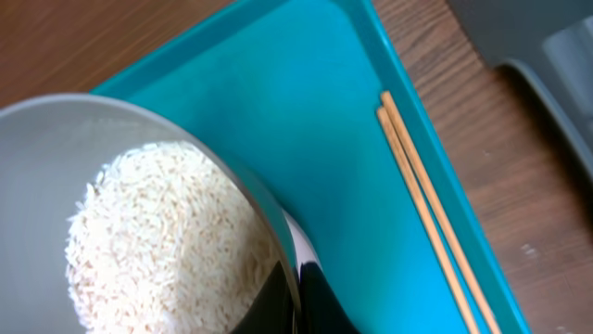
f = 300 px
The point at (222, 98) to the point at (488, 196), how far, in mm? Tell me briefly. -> The point at (488, 196) lies at a distance from the point at (222, 98) of about 217 mm.
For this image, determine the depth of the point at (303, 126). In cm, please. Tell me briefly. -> The point at (303, 126) sits 23.4 cm from the camera.
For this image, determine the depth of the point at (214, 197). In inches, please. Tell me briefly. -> The camera sees the point at (214, 197) at a depth of 4.8 in.
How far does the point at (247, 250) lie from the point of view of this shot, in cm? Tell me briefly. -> From the lens, the point at (247, 250) is about 11.6 cm away.
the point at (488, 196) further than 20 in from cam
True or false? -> False.
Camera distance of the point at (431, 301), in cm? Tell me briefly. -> The z-distance from the camera to the point at (431, 301) is 23.4 cm.
